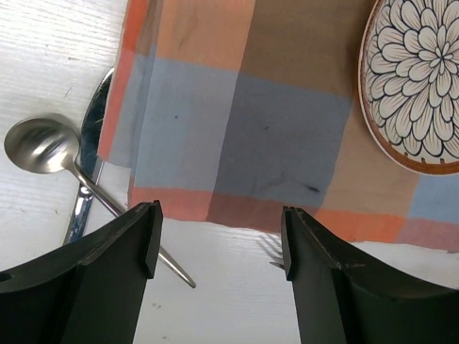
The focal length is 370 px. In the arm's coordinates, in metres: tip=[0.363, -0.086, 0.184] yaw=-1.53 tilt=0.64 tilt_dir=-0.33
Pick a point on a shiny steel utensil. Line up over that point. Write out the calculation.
Shiny steel utensil: at (41, 145)
Spot straight below the gripper: (175, 135)
Offset right in the picture ≈ -0.098 m
Offset up in the picture ≈ -0.001 m
Picture right, in the arm's axes = (cos(yaw), sin(yaw)) = (cos(-1.53), sin(-1.53)) = (0.041, -0.999)
Picture up, in the arm's axes = (-sin(yaw), cos(yaw)) = (0.999, 0.041)
Move = offset right · picture right + offset up · picture up = -0.098 · (0.041, -0.999) + (-0.001) · (0.999, 0.041) = (-0.005, 0.098) m
New position = tip + move = (0.363, -0.086) + (-0.005, 0.098) = (0.358, 0.012) m
Distance to move = √((-0.005)² + 0.098²) = 0.098 m
Lined up already (within 0.02 m)? 0.098 ≥ 0.02, so no
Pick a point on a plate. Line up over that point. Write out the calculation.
Plate: at (448, 55)
Spot straight below the gripper: (175, 135)
Offset right in the picture ≈ 0.248 m
Offset up in the picture ≈ 0.066 m
Picture right, in the arm's axes = (cos(yaw), sin(yaw)) = (cos(-1.53), sin(-1.53)) = (0.041, -0.999)
Picture up, in the arm's axes = (-sin(yaw), cos(yaw)) = (0.999, 0.041)
Move = offset right · picture right + offset up · picture up = 0.248 · (0.041, -0.999) + 0.066 · (0.999, 0.041) = (0.076, -0.245) m
New position = tip + move = (0.363, -0.086) + (0.076, -0.245) = (0.439, -0.331) m
Distance to move = √(0.076² + (-0.245)²) = 0.257 m
Lined up already (within 0.02 m)? 0.257 ≥ 0.02, so no
